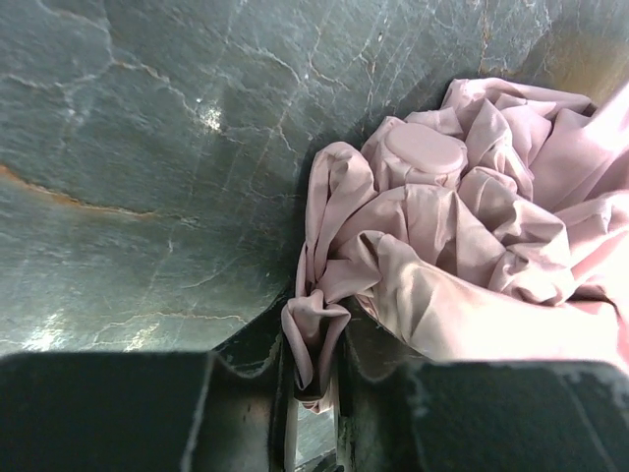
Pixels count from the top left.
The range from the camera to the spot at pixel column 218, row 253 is 111 mm.
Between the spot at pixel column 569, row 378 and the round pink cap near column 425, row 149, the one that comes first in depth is the spot at pixel column 569, row 378.
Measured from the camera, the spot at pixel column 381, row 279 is 110 mm away.
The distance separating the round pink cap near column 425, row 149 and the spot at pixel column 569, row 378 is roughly 96 mm.
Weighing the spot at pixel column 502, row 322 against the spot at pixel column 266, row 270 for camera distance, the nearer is the spot at pixel column 502, row 322.
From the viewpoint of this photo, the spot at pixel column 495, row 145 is 127 mm away.
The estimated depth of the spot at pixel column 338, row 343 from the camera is 94 mm.
